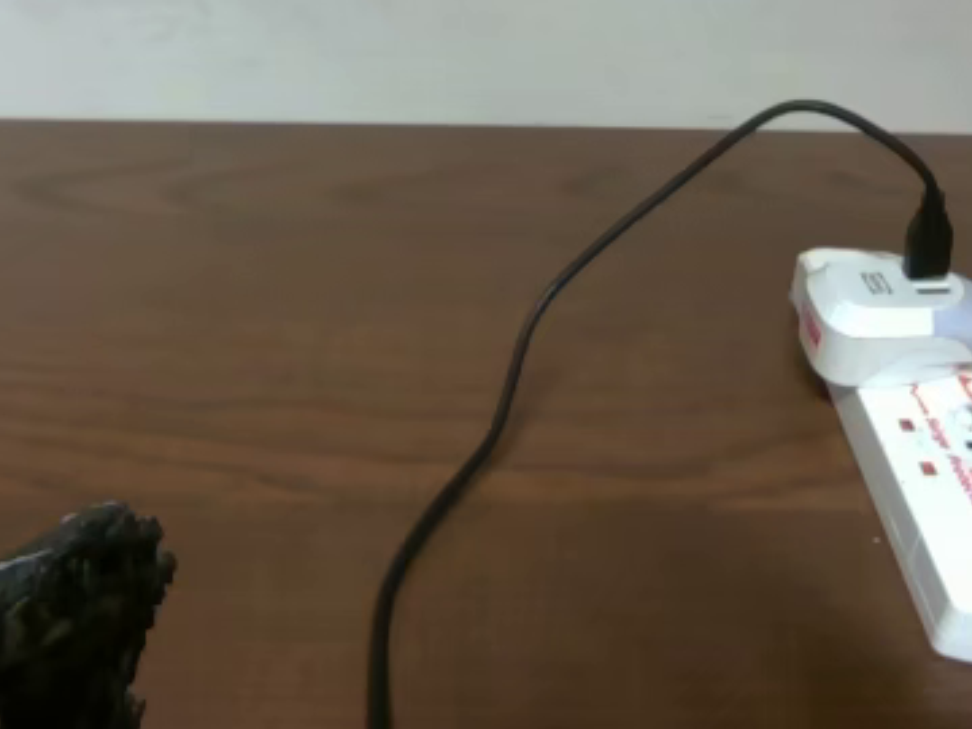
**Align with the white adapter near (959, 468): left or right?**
right

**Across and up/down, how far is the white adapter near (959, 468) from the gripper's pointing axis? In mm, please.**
129 right, 112 down

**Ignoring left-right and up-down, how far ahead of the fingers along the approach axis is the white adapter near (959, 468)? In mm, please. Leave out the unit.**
166

